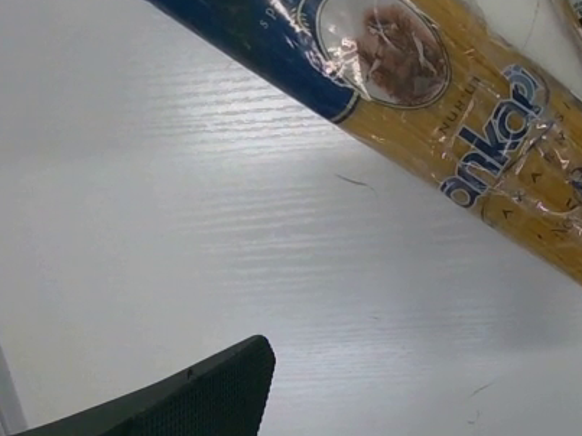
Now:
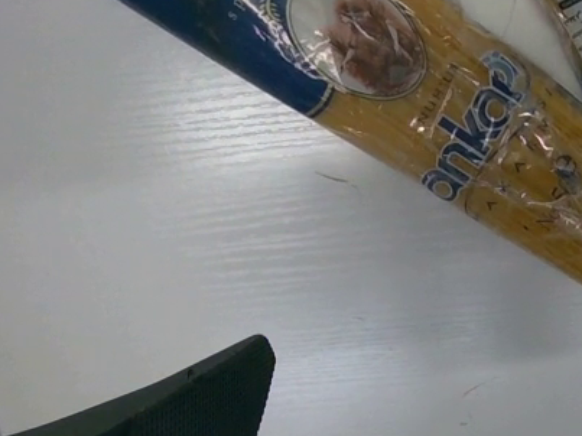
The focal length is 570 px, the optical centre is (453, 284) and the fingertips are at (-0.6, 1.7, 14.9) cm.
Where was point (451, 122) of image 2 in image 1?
[471, 133]
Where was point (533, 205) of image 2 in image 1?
[548, 215]
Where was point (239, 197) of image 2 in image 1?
[261, 196]
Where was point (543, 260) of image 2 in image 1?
[555, 268]
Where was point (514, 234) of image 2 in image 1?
[528, 242]
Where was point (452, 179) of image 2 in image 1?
[470, 187]
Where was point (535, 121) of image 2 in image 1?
[552, 134]
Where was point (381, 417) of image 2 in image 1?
[391, 414]
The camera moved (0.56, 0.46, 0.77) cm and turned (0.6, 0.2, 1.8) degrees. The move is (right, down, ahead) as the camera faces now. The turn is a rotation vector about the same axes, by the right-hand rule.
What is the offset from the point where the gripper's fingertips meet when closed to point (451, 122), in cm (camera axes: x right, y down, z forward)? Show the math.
Match in image 1: (471, 133)
Lens distortion: small
With the camera's turn undone = (471, 133) rotated by (-0.6, -0.2, -1.8) degrees = (464, 139)
Parallax in y = 139 − 122 = 17 px
Pixels from centre = 139 − 284 = -145 px
Depth = (focal length × move down − pixels from centre × move ahead) / parallax = (570 × 0.46 − (-145) × 0.77) / 17 = (262.2 − (-111.65)) / 17 = 373.85 / 17 = 22.0 cm
Right of the camera = (x − centre x) × depth / focal length = (451 − 453) × 22.0 / 570 = -0.1 cm
Down from the camera = (y − centre y) × depth / focal length = (122 − 284) × 22.0 / 570 = -6.3 cm
Offset = (right, down, depth) − fingertips = (-0.1, -6.3, 22.0) − (-0.6, 1.7, 14.9) = (0.5, -8.0, 7.1) cm
If I closed now, would that point be between the fingertips? no
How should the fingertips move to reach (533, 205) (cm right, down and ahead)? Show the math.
Match in image 1: (548, 215)
Lens distortion: small
With the camera's turn undone = (548, 215) rotated by (-0.6, -0.2, -1.8) degrees = (544, 218)
Parallax in y = 218 − 205 = 13 px
Pixels from centre = 218 − 284 = -66 px
Depth = (focal length × move down − pixels from centre × move ahead) / parallax = (570 × 0.46 − (-66) × 0.77) / 13 = (262.2 − (-50.82)) / 13 = 313.02 / 13 = 24.1 cm
Right of the camera = (x − centre x) × depth / focal length = (533 − 453) × 24.1 / 570 = 3.4 cm
Down from the camera = (y − centre y) × depth / focal length = (205 − 284) × 24.1 / 570 = -3.3 cm
Offset = (right, down, depth) − fingertips = (3.4, -3.3, 24.1) − (-0.6, 1.7, 14.9) = (4.0, -5.0, 9.2) cm
If I closed now, would that point be between the fingertips? no
